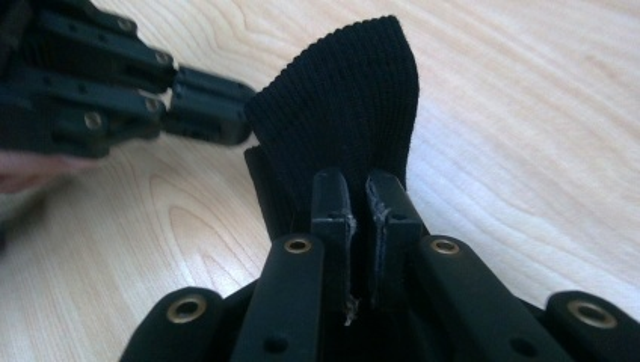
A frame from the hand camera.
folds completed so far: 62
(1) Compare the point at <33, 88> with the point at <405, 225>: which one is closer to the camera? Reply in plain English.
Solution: Going with the point at <405, 225>.
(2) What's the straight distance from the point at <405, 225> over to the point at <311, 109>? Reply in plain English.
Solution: roughly 4.8cm
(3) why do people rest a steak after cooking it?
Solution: resting lets the juices settle so less runs out when you cut it.
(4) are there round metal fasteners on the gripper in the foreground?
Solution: yes, there are several brass-coloured ones on its black parts.
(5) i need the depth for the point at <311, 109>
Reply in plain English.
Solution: Roughly 10.1cm from the viewpoint.
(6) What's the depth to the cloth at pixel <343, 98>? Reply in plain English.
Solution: About 9.8cm from the camera.
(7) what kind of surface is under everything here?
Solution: it's a pale surface with a wood grain pattern.
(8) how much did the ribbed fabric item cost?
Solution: i can't tell what it cost from a photo.
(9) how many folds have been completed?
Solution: 62 folds have been completed so far.
